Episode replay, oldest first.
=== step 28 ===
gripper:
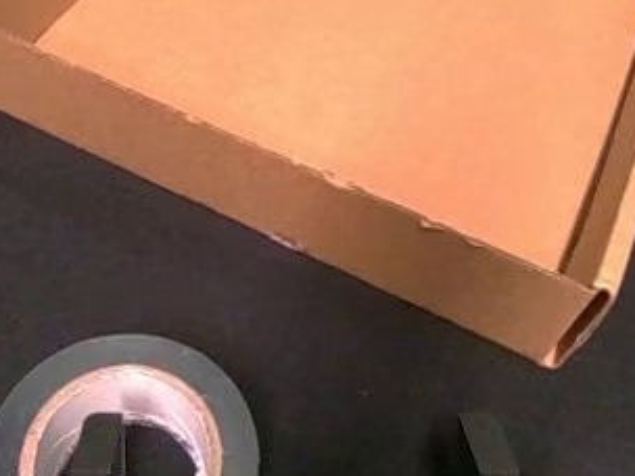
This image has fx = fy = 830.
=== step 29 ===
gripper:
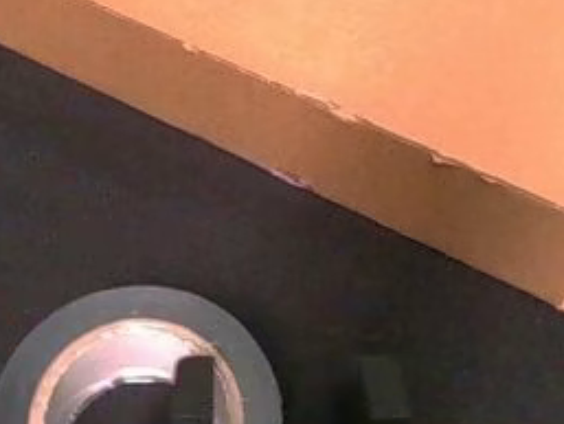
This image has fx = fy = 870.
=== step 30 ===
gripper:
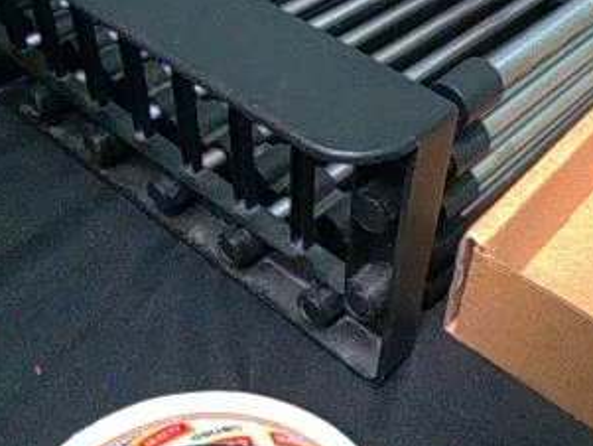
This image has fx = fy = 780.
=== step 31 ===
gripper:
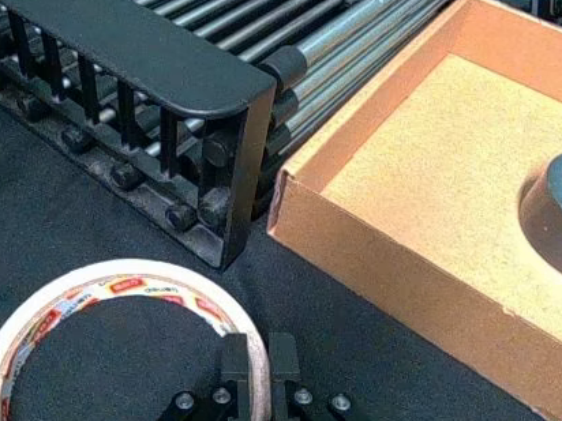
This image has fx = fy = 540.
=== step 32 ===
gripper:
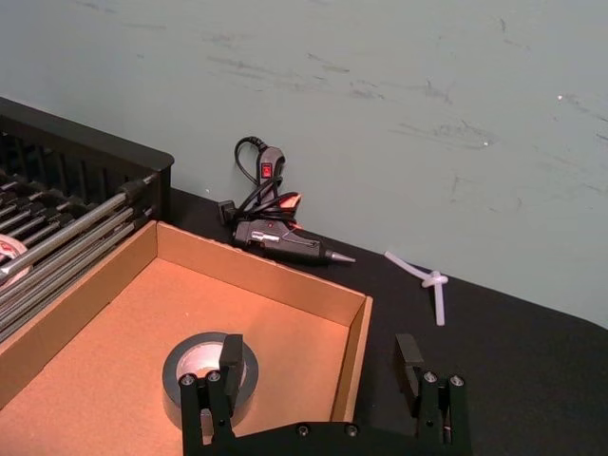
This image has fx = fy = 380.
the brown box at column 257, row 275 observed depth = 12.8 inches.
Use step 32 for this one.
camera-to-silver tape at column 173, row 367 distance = 9.1 inches.
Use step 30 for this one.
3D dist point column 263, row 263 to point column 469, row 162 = 3.0 inches.
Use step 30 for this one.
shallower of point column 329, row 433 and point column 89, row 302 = Point column 329, row 433.
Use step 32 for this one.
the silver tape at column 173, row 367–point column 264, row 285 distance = 4.4 inches.
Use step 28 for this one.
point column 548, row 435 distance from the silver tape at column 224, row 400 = 3.3 inches.
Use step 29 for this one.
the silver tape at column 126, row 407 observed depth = 7.7 inches.
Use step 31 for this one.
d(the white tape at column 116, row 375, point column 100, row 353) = 0.4 inches.
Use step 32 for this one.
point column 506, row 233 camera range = 14.6 inches.
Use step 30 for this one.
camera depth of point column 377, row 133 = 5.6 inches.
